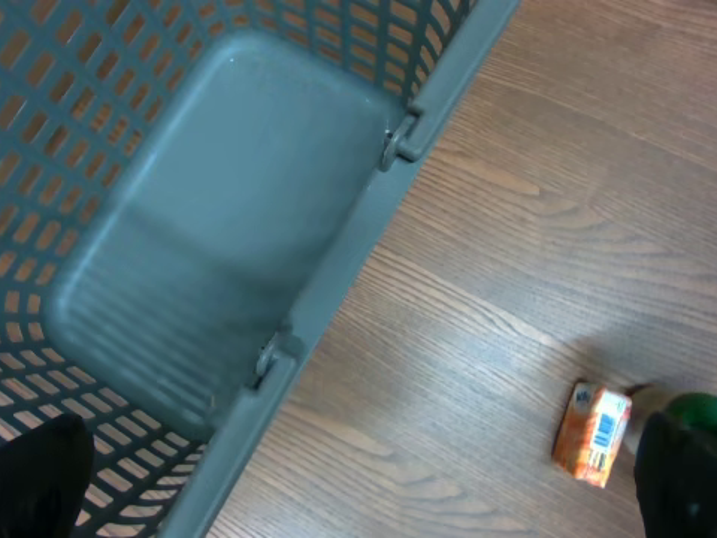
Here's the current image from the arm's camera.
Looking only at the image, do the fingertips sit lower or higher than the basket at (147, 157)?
The fingertips are lower in the image.

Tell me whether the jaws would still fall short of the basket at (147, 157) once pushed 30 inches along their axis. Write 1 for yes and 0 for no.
0

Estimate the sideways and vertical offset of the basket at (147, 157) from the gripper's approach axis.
You'd move 199 millimetres to the left and 36 millimetres down.

